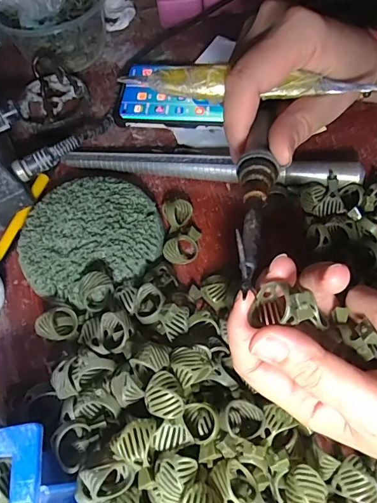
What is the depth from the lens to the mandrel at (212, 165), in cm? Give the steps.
Edge pixels: (62, 161), (365, 175)
Actual size across the view: about 24.9 cm
Apparent size = sqrt((365 - 62)^2 + (175 - 161)^2) = 303 px
Focal length: about 410 px
Distance from the camera = focal length * actual size / apparent size = 410 * 24.9 / 303 = 33.7 cm
